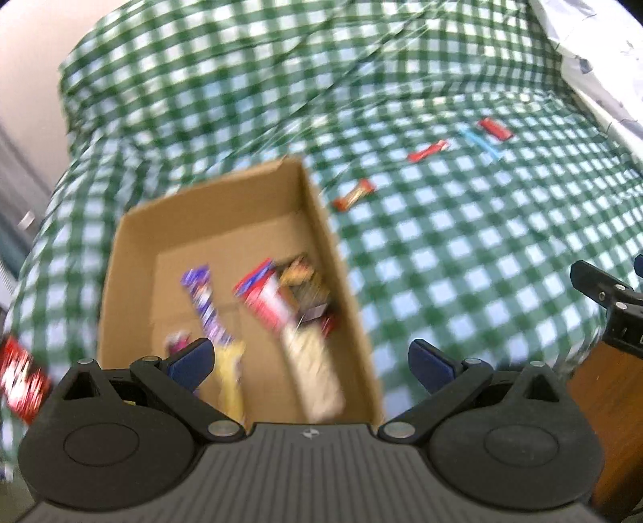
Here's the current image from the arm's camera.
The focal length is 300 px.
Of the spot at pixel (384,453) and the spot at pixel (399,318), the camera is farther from the spot at pixel (399,318).
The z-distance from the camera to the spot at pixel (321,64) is 50.8 centimetres.
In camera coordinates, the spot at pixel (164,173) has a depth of 57.2 centimetres.
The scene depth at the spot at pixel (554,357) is 27.8 centimetres.
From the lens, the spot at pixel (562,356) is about 27.5 centimetres away.
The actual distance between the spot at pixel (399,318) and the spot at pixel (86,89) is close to 75.9 centimetres.
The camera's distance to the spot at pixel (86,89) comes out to 42.2 centimetres.
